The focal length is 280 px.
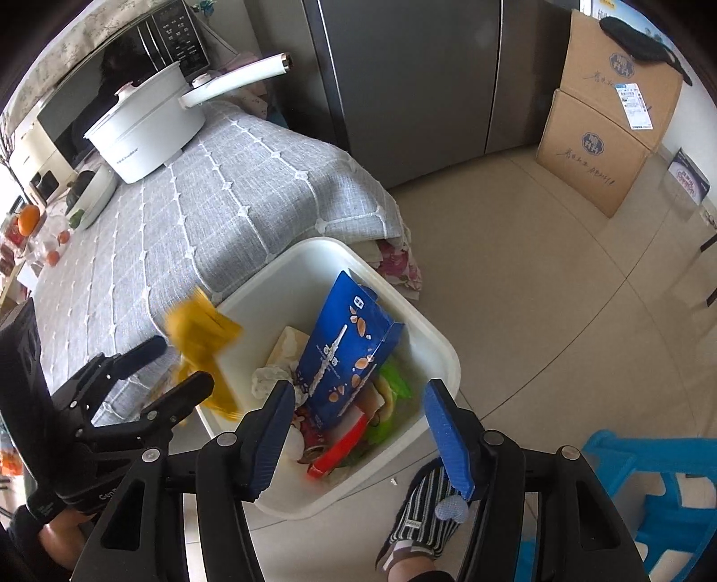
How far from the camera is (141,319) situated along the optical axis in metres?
0.222

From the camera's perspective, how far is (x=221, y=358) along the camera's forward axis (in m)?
0.302

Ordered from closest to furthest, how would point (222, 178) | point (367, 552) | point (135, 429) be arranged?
1. point (135, 429)
2. point (222, 178)
3. point (367, 552)

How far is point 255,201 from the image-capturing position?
254 millimetres

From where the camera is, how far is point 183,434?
1.560 ft

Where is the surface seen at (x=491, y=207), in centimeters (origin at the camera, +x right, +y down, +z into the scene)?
(33.7, -27.7, 61.3)

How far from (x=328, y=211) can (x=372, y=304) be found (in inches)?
4.53

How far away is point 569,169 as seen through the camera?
585 mm

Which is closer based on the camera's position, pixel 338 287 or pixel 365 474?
pixel 365 474

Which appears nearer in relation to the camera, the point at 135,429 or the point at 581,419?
the point at 135,429

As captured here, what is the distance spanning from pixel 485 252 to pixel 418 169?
255 mm

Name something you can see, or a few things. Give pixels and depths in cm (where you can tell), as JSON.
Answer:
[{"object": "blue snack bag", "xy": [345, 349], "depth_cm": 29.1}, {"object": "white pot", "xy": [142, 129]}, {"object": "wrapper", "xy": [200, 331]}, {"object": "white trash bin", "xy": [430, 340], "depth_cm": 23.5}, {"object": "blue plastic stool", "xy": [649, 491]}, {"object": "grey quilted cloth", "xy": [179, 211], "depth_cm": 28.5}]

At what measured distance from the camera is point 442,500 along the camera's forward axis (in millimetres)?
345

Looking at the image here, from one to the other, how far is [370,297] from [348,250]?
5.5 centimetres

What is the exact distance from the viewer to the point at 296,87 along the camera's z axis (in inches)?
19.17

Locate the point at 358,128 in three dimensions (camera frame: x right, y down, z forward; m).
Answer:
(-0.004, -0.350, 0.432)

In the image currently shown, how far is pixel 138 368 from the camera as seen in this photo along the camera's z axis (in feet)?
0.590

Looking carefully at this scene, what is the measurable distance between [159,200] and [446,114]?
592 mm
